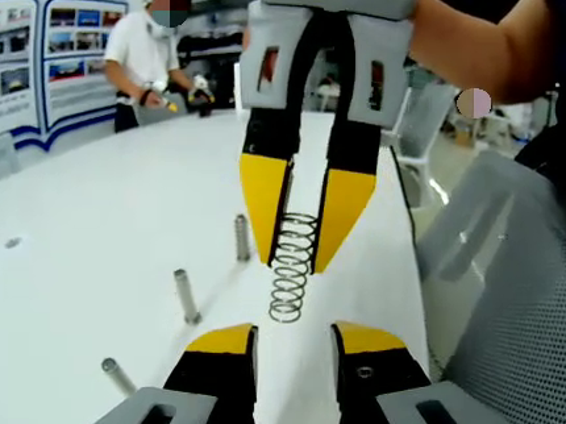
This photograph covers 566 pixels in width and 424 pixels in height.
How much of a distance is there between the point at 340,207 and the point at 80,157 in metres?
0.965

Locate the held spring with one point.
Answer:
(292, 267)

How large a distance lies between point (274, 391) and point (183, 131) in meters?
1.081

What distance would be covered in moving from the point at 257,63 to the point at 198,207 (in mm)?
360

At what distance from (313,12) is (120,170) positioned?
667mm

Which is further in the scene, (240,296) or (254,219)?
(240,296)

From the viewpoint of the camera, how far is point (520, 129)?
3.667m

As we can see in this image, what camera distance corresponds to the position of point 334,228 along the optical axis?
11.3cm

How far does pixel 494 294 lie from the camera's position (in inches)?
7.50

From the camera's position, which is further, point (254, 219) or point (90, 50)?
point (90, 50)

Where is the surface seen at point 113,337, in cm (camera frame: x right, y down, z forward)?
(-15.6, 11.9, 20.5)

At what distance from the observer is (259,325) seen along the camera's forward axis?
9.41 inches

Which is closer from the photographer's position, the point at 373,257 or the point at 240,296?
the point at 240,296

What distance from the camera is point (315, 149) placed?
2.585ft

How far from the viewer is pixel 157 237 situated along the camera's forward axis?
361mm

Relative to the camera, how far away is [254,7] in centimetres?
11.3

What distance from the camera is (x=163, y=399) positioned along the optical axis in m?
0.056

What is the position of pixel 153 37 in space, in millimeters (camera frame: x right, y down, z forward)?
(-668, -870, 1100)
